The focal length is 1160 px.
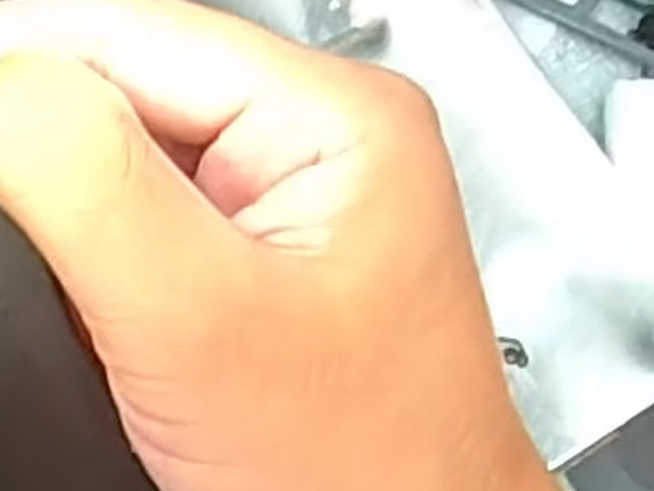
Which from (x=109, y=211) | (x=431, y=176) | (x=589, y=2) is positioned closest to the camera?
(x=109, y=211)

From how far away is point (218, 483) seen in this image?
0.168 m

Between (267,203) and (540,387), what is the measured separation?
0.142 m

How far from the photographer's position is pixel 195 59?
0.608 feet

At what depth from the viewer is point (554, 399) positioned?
0.987 ft

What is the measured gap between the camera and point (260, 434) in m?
0.164

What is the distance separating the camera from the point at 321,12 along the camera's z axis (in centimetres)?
33.2

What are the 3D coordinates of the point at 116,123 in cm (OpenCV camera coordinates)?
(-2.9, -1.7, 16.7)

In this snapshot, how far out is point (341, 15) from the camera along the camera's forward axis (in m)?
0.332

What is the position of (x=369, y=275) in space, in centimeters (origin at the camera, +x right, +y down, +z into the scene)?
(0.6, 0.4, 17.3)

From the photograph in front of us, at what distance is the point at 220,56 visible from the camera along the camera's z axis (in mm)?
185

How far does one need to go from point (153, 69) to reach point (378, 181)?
0.131 ft

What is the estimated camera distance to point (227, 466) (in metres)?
0.167

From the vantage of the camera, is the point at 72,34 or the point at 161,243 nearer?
the point at 161,243

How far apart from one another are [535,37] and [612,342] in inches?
3.94

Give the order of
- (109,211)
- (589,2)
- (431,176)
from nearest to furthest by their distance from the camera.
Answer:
(109,211) < (431,176) < (589,2)

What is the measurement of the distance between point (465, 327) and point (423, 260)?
0.013 m

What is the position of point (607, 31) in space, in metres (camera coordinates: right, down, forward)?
(0.083, -0.064, 0.338)

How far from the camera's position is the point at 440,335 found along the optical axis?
6.93 inches

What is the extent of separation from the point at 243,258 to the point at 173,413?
0.077ft

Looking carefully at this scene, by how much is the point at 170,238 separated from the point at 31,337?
3.6 cm

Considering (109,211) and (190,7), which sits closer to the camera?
(109,211)
